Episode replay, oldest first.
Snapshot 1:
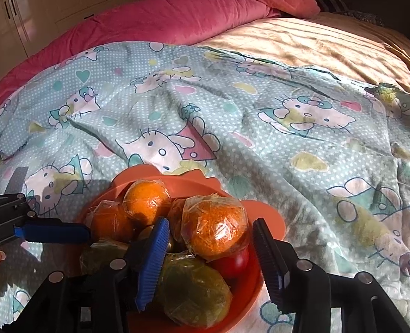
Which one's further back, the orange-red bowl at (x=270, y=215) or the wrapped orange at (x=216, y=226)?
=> orange-red bowl
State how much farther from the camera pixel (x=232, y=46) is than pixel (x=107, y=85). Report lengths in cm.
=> 10.1
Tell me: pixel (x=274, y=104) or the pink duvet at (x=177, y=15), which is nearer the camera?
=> pixel (x=274, y=104)
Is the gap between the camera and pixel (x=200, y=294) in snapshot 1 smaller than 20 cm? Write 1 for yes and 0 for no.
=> 1
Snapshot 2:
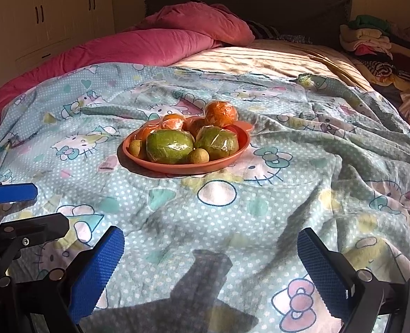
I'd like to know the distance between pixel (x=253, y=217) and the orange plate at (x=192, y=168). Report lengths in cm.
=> 7.5
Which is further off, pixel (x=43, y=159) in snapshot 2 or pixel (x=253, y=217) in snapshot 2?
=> pixel (x=43, y=159) in snapshot 2
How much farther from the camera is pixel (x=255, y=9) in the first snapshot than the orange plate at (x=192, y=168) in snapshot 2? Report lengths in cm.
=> 41.9
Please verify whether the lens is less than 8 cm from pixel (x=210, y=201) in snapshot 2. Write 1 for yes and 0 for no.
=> 0
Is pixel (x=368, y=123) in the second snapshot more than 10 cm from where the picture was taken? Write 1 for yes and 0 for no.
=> 1
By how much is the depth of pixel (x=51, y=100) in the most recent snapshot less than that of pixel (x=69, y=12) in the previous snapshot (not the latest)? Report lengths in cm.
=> 108.0
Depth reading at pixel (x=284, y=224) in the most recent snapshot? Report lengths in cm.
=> 18.2
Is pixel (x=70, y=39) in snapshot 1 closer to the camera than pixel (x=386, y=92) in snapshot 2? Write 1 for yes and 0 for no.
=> 1
